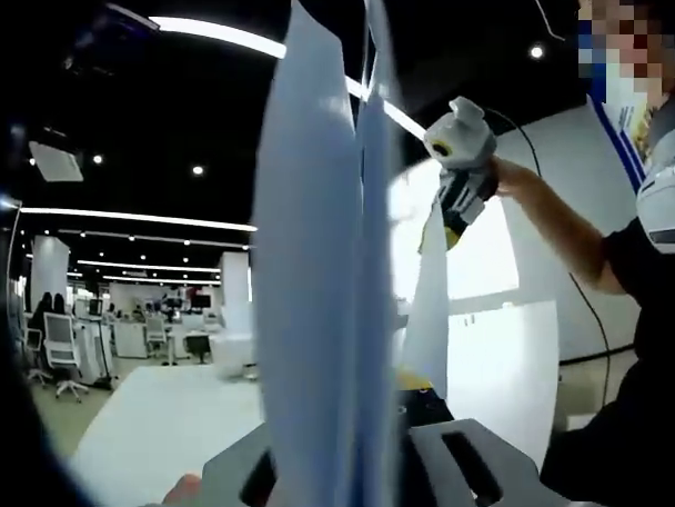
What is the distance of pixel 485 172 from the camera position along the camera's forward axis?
0.741 ft

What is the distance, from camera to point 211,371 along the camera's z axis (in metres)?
0.772

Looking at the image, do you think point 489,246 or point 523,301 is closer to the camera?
point 523,301

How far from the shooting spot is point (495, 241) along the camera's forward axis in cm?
221.1

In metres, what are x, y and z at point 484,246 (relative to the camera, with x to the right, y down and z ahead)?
(1.678, -0.091, 2.311)

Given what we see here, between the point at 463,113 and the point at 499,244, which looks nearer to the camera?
the point at 463,113

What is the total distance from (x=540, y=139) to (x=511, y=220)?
113.8 cm

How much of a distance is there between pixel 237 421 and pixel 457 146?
615 mm

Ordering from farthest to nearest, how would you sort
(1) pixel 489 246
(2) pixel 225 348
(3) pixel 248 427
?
(1) pixel 489 246, (2) pixel 225 348, (3) pixel 248 427

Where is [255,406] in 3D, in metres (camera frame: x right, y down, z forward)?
(-0.213, 0.371, 0.464)

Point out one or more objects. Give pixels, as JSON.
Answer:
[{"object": "sheet", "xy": [431, 312]}]

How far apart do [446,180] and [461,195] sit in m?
0.037

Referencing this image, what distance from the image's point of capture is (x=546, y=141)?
5.451 ft

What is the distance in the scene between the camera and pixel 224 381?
0.654m

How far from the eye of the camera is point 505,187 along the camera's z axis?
0.246m

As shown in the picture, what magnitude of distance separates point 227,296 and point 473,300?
529.6 cm

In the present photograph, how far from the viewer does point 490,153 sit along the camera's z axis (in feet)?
0.703

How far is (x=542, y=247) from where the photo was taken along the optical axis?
1760 millimetres
